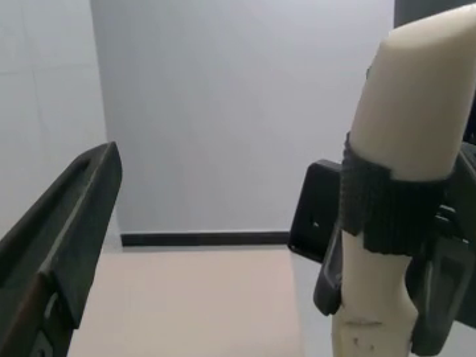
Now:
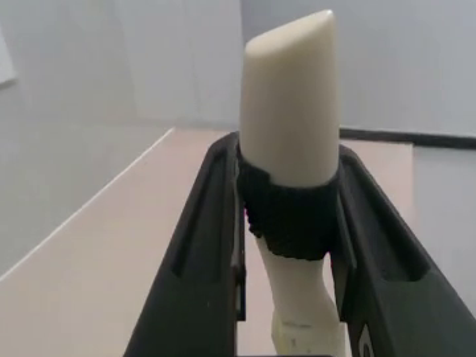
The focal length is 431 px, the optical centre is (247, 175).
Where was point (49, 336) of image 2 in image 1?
out of view
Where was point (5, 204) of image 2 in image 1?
out of view
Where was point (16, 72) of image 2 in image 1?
out of view
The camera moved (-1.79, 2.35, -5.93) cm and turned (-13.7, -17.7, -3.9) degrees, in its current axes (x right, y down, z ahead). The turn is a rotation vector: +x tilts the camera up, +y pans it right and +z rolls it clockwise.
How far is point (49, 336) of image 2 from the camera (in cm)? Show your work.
In image 1: out of view, so can't triangulate
Depth ≈ 54.7 cm
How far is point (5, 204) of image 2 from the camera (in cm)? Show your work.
In image 1: out of view, so can't triangulate
Depth ≈ 66.4 cm
